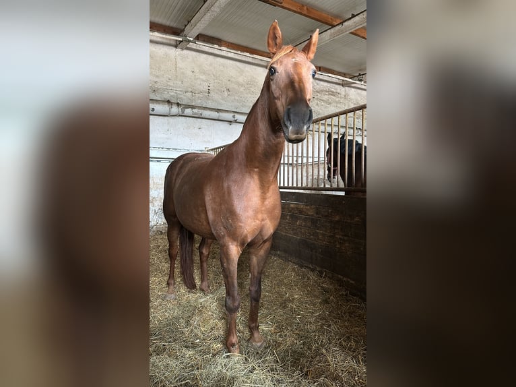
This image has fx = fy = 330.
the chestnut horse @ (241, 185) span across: 72 centimetres
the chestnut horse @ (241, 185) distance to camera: 208 centimetres
